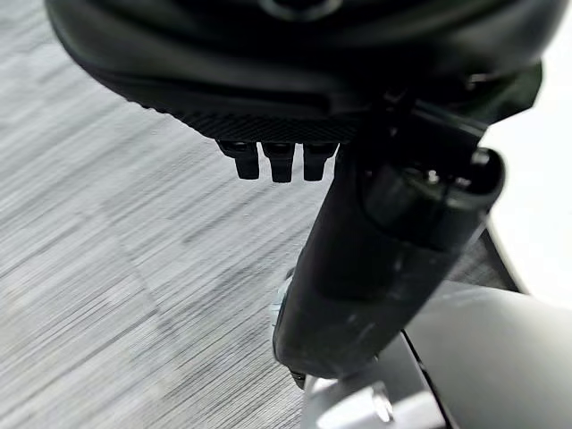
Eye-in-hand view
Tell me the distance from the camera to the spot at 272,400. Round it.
0.56 metres
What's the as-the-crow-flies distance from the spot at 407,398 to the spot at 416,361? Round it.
0.02 metres
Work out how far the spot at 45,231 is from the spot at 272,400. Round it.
0.67 metres
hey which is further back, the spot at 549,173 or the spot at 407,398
the spot at 549,173
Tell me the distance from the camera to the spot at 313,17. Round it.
0.04 metres
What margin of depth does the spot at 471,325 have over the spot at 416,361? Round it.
0.03 metres
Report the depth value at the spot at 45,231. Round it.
0.65 metres
